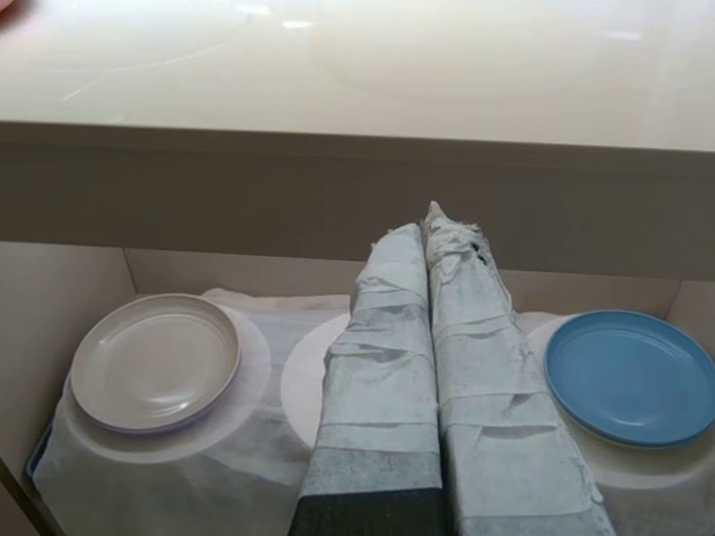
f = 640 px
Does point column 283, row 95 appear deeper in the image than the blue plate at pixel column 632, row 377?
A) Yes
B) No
B
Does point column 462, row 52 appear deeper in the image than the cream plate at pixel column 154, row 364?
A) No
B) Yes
A
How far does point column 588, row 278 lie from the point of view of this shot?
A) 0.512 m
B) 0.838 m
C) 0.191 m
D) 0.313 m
B
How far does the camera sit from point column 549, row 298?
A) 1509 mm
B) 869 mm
B
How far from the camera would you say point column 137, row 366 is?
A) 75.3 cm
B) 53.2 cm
A
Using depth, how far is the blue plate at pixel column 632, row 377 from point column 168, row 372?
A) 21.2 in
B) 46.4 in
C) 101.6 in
A
